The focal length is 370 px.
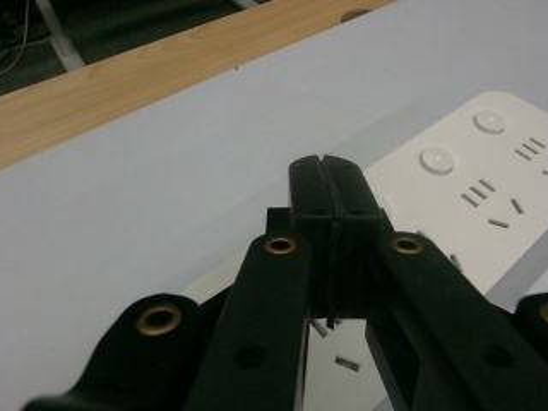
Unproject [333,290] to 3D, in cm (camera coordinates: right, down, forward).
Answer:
(1.4, 1.9, 8.5)

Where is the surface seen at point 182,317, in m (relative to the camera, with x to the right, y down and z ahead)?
(-0.015, 0.018, 0.062)

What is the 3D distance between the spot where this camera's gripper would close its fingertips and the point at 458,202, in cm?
7.2

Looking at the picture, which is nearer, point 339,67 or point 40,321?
point 40,321

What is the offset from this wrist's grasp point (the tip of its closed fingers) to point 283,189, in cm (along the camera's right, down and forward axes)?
(-1.1, -1.1, 8.7)

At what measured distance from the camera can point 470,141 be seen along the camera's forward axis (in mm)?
170

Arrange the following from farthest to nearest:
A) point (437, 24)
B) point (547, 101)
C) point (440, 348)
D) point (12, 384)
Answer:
1. point (437, 24)
2. point (547, 101)
3. point (12, 384)
4. point (440, 348)

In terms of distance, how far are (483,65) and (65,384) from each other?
0.310 metres

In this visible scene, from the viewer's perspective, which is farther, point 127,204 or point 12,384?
point 127,204

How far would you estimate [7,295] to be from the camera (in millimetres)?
168

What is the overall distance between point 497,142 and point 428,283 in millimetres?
138

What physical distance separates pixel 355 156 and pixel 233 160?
0.069m

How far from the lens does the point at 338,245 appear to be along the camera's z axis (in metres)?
0.082

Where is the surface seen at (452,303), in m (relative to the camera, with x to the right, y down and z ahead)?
(0.029, 0.016, 0.059)

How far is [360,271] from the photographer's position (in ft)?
0.272

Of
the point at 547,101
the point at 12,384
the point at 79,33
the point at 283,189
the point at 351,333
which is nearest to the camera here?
the point at 351,333

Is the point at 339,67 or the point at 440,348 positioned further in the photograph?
the point at 339,67

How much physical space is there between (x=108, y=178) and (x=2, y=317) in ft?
0.262

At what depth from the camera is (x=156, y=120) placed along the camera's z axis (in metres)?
0.233

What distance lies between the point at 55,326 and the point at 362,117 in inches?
7.62

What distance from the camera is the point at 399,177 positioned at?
15.8cm

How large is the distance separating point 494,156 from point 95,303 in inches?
7.45

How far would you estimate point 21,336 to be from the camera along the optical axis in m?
0.157

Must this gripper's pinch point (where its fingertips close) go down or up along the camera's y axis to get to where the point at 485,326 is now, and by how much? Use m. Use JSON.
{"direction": "down", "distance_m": 0.016}

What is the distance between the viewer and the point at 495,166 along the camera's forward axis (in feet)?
0.526

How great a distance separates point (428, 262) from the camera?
0.070m

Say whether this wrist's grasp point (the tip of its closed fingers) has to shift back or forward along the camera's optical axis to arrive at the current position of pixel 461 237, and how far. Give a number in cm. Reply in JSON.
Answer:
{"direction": "forward", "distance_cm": 2.9}
